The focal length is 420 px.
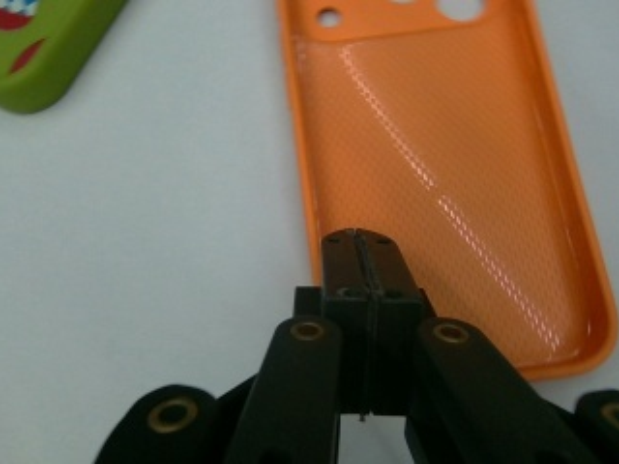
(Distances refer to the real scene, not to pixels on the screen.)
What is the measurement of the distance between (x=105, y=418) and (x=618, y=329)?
0.452 ft

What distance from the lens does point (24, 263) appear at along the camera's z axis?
12.6 centimetres

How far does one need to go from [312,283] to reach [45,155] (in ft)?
0.31

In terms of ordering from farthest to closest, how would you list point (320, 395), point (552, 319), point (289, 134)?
1. point (289, 134)
2. point (552, 319)
3. point (320, 395)

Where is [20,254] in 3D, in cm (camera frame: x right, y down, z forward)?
(-8.7, 0.7, 12.6)

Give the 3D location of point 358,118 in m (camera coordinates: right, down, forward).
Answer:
(0.015, -0.035, 0.128)

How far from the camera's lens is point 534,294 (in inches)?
4.45

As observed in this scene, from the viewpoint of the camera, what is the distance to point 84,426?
11.3 centimetres

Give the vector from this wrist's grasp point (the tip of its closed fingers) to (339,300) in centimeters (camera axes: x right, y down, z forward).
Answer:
(-0.5, 0.5, -3.9)

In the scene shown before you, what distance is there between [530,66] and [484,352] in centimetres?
10.4

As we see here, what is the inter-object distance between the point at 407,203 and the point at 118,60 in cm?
10.6

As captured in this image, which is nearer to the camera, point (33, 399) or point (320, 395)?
point (320, 395)

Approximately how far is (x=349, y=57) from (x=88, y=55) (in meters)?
0.09

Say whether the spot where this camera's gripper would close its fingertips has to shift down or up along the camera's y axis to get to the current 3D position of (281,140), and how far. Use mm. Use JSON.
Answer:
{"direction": "up", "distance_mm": 35}

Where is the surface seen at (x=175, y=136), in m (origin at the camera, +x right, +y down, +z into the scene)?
(-0.042, -0.030, 0.132)

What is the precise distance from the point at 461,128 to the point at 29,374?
0.14 metres

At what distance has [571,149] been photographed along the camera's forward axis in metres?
0.12

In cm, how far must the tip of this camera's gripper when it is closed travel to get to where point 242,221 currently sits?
3.3

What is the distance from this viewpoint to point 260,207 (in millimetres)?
124

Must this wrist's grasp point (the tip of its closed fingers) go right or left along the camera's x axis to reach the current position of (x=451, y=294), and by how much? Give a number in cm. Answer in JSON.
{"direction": "right", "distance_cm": 2.2}

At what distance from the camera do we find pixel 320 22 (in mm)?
137

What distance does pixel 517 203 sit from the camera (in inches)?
4.68

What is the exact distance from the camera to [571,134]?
0.403 ft

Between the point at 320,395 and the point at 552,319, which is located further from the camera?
the point at 552,319

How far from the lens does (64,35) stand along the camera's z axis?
0.427 ft

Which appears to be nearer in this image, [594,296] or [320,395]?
[320,395]

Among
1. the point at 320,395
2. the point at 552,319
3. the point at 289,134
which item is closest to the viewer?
the point at 320,395
